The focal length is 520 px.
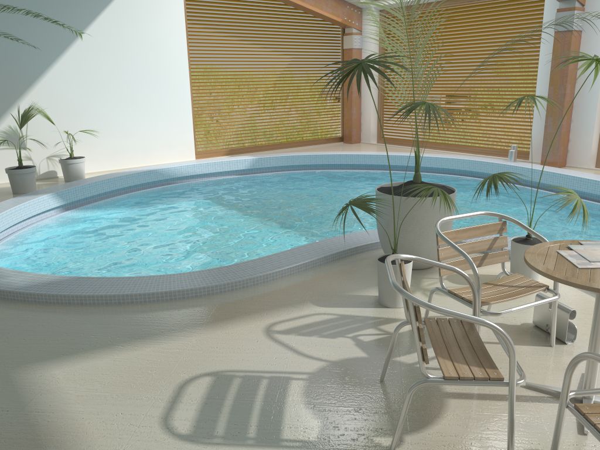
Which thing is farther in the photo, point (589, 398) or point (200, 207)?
point (200, 207)

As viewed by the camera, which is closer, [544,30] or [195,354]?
[195,354]

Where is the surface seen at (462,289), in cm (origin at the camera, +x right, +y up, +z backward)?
(93, -37, -300)

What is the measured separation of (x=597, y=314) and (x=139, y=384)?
2300 millimetres

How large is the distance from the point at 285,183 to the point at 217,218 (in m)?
2.53

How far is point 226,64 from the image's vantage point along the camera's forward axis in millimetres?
10942

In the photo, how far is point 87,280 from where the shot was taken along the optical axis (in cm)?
401

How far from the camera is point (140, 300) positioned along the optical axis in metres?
3.77

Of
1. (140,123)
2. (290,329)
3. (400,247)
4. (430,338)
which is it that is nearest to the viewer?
(430,338)

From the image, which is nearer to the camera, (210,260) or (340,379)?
(340,379)

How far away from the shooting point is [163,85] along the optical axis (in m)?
9.70

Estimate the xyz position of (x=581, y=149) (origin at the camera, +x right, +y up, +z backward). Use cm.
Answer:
(470, 127, -867)

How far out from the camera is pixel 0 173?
8.34 metres

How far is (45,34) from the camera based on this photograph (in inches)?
328

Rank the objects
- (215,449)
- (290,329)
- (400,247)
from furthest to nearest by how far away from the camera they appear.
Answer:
(400,247)
(290,329)
(215,449)

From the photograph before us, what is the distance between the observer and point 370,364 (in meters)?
2.91

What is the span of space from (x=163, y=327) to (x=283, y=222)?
11.6ft

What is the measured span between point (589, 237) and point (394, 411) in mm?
4506

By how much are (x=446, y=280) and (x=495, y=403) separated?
160cm

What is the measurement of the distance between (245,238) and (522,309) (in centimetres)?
385

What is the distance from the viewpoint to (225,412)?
99.0 inches

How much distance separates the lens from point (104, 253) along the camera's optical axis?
5716 mm

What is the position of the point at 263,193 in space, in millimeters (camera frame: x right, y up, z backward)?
(-601, 515, -8533)
